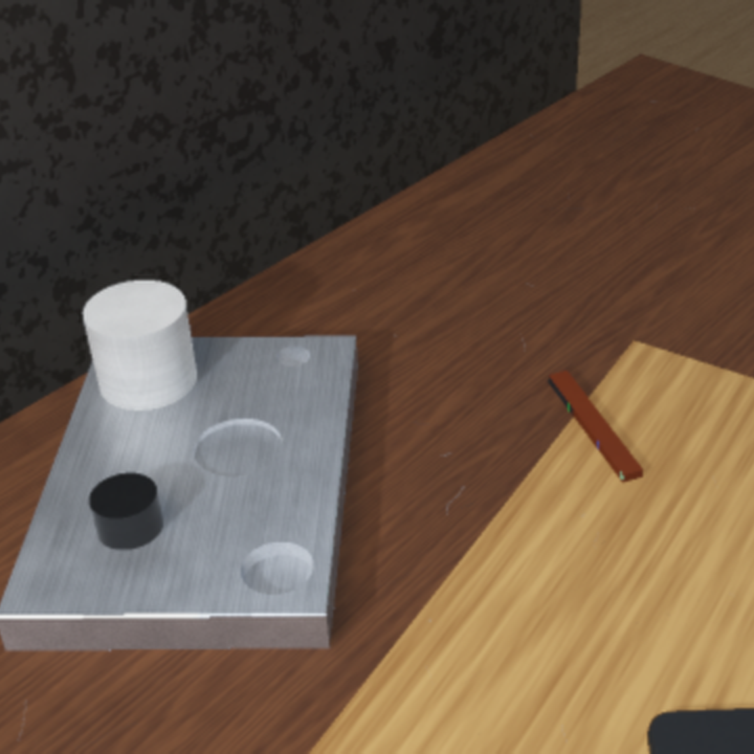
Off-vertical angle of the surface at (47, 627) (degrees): 2
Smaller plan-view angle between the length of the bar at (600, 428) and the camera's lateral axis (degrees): 71
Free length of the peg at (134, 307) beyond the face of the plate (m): 0.04
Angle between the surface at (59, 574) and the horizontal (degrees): 0
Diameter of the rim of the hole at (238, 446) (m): 0.04
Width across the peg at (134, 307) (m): 0.05
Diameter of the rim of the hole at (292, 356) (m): 0.02
